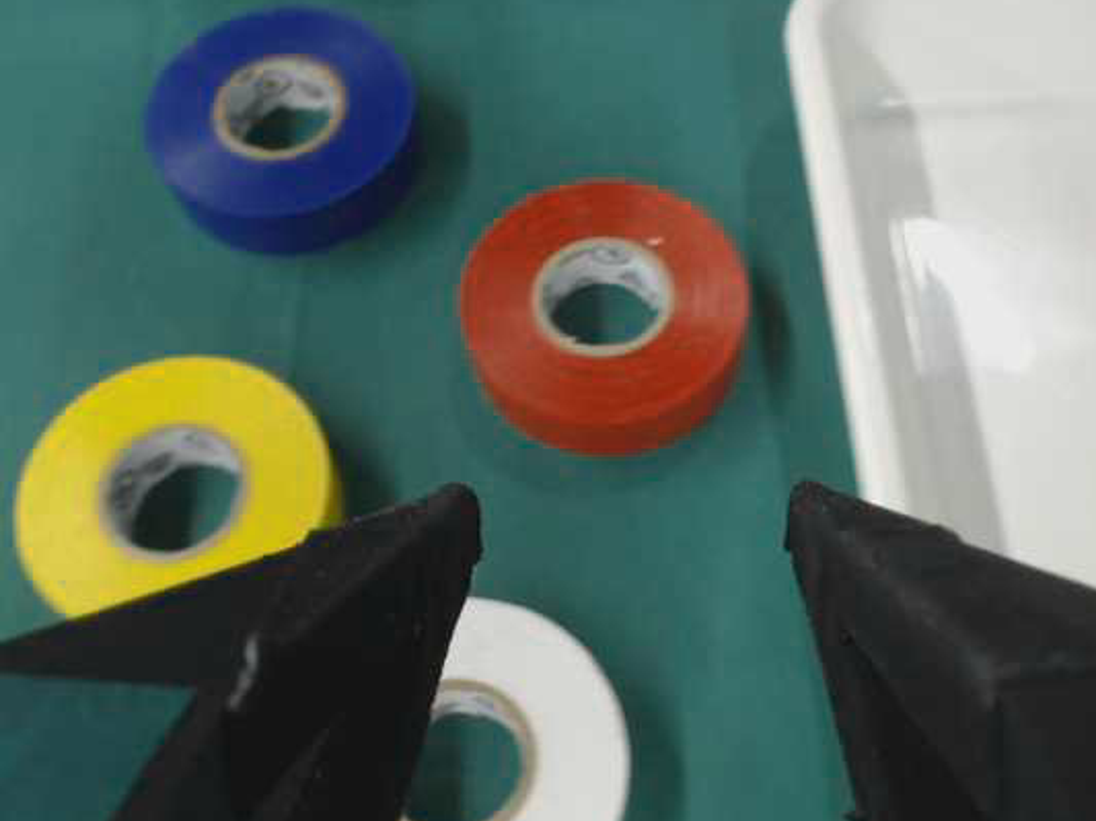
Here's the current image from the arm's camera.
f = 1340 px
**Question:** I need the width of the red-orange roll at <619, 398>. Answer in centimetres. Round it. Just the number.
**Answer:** 7

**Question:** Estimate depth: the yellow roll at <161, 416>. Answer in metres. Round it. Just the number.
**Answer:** 0.33

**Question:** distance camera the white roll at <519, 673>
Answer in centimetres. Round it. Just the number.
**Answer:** 30

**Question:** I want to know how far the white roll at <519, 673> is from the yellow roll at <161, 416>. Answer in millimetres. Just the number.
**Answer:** 111

